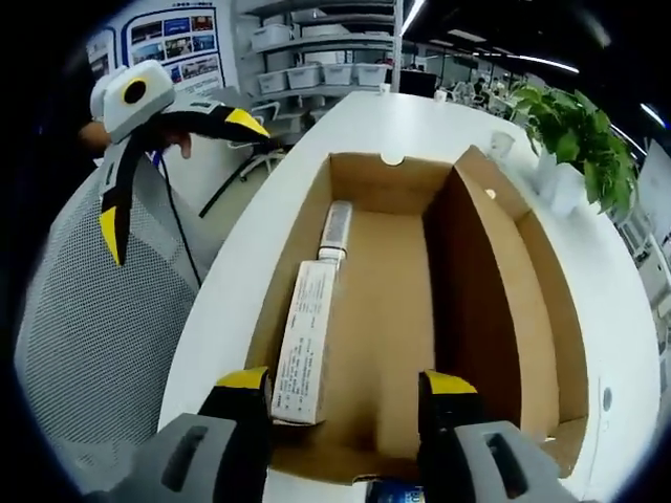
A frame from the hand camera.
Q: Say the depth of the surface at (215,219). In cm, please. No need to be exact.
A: Close to 151 cm.
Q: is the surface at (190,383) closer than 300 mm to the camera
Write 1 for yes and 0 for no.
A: 1
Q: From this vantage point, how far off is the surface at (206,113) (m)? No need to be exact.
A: Looks like 0.13 m.
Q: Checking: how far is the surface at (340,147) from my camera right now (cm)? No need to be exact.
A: It's roughly 45 cm from the lens.
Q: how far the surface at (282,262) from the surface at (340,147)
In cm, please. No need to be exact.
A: I get 41 cm.
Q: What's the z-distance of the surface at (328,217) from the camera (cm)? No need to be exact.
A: 25 cm, roughly.
